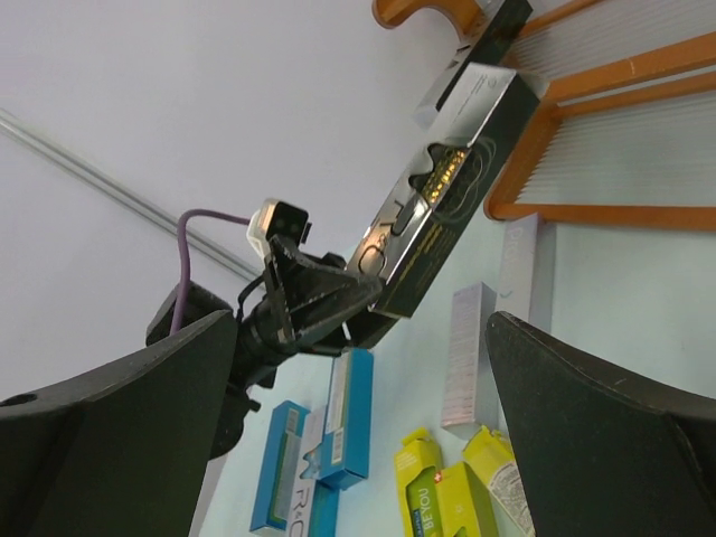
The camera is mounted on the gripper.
pixel (x=196, y=21) distance from viewpoint = 62.4 centimeters.
measured distance pixel (x=339, y=375) to pixel (x=196, y=21) = 54.8 centimeters.
est. distance pixel (x=212, y=487) to pixel (x=678, y=313) = 84.0 centimeters.
measured depth of pixel (x=350, y=519) = 51.4 centimeters.
nearer of pixel (x=678, y=313) and pixel (x=212, y=487) = Pixel (x=678, y=313).
distance camera to pixel (x=263, y=225) = 40.7 centimeters.
camera depth of pixel (x=339, y=375) = 62.5 centimeters.
